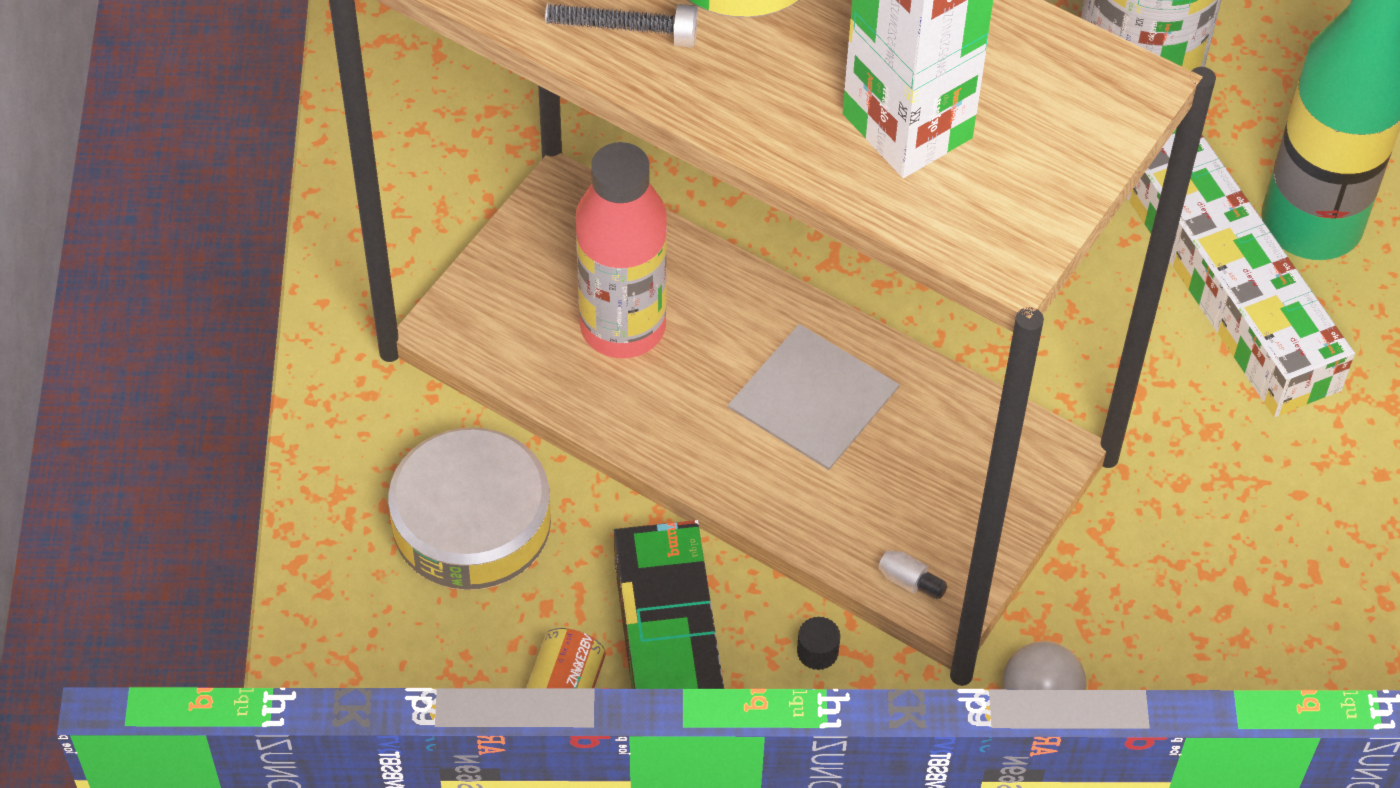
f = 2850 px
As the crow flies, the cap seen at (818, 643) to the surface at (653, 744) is 1.3 feet.
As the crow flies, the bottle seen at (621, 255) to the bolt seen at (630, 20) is 0.7 feet.
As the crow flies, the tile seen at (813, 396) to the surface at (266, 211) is 3.6 feet.
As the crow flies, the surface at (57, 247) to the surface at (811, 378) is 3.7 feet.
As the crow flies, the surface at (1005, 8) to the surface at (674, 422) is 1.1 feet.
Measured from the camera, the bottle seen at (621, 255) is 4.9 feet away.
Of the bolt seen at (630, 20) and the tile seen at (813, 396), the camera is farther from the tile.
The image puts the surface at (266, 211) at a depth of 8.3 feet.
